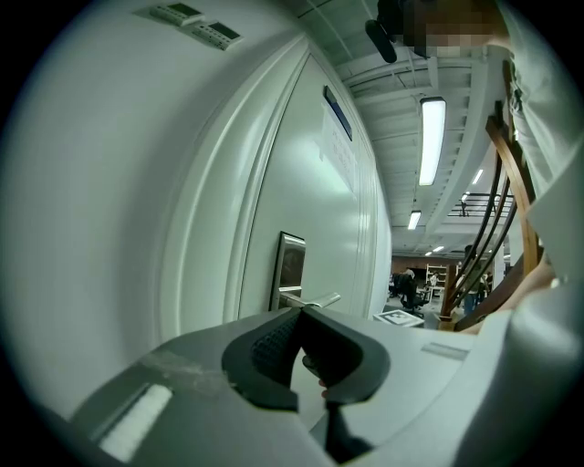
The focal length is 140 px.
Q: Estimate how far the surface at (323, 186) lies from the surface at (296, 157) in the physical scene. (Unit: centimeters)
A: 12.5 centimeters
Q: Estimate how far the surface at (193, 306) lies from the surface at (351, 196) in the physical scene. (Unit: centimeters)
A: 60.7 centimeters
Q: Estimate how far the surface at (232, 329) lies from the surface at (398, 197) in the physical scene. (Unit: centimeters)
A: 276.9 centimeters
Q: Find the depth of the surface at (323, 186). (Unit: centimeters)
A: 36.8 centimeters
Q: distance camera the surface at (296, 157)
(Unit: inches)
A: 10.9 inches
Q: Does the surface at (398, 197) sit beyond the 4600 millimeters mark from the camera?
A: No
